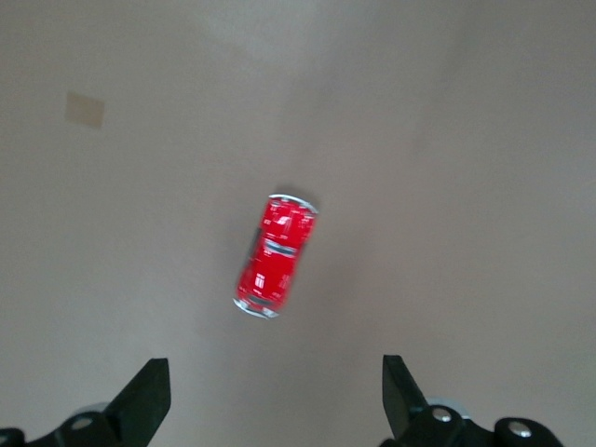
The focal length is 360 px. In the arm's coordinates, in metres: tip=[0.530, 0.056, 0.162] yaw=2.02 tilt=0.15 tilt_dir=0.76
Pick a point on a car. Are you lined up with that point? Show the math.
Car: pixel (289, 219)
Going straight down, the gripper lands at: (280, 260)
Error right in the picture: about 0.008 m
Error up in the picture: about 0.035 m
Picture right, in the arm's axes = (cos(yaw), sin(yaw)) = (cos(2.02), sin(2.02)) = (-0.434, 0.901)
Picture up, in the arm's axes = (-sin(yaw), cos(yaw)) = (-0.901, -0.434)
Move = error right * picture right + error up * picture up = 0.008 * (-0.434, 0.901) + 0.035 * (-0.901, -0.434) = (-0.035, -0.008) m
New position = tip + move = (0.530, 0.056) + (-0.035, -0.008) = (0.495, 0.048) m
Length of the move = sqrt((-0.035)^2 + (-0.008)^2) = 0.036 m
Lined up (within 0.02 m)? 0.036 >= 0.02, so no
